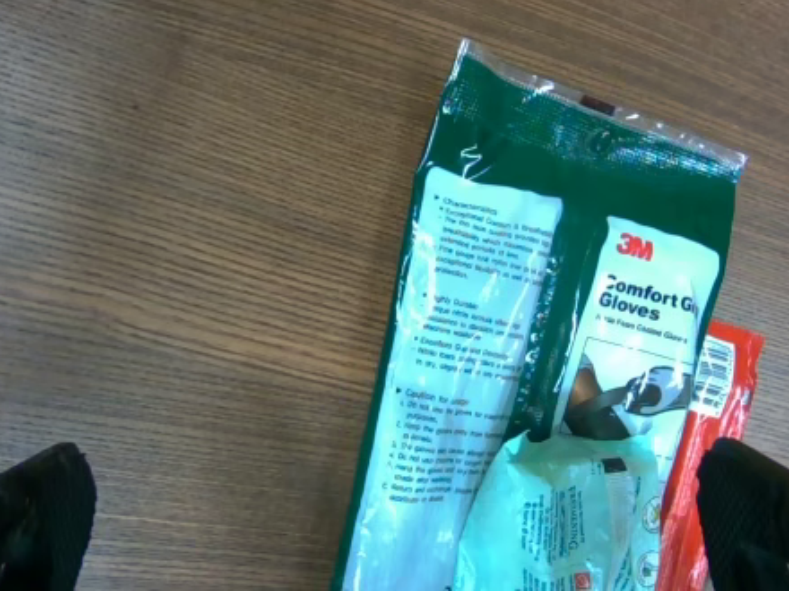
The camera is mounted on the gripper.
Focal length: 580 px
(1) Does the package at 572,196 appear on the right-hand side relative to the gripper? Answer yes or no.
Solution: yes
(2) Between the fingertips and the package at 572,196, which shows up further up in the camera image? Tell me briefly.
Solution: In the camera image, the package at 572,196 appears further up.
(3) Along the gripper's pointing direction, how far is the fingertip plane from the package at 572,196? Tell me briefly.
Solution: Something like 13.3 cm.
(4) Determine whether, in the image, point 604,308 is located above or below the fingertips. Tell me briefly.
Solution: Point 604,308 appears above the fingertips in the image.
